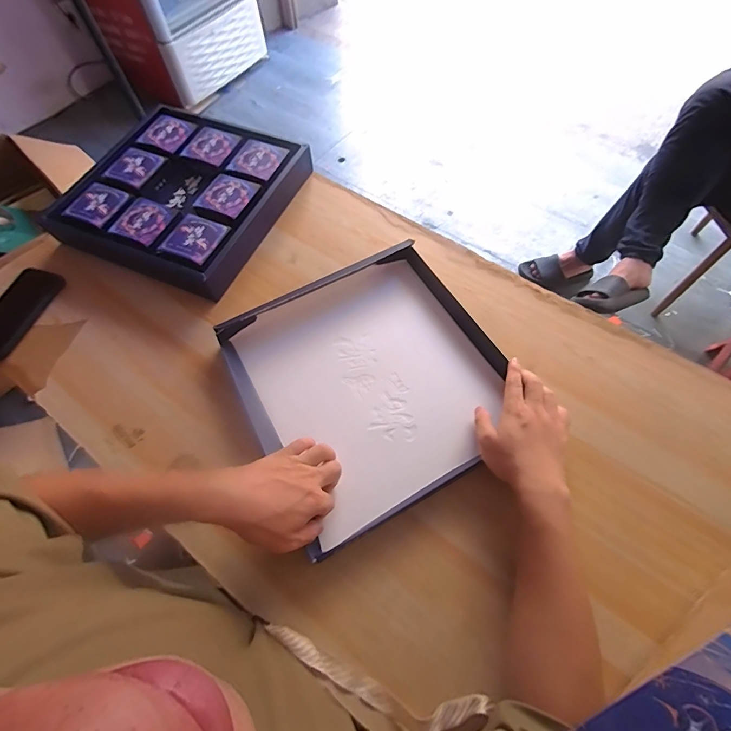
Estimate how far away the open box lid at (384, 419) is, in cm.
58.5
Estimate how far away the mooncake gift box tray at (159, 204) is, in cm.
73.2
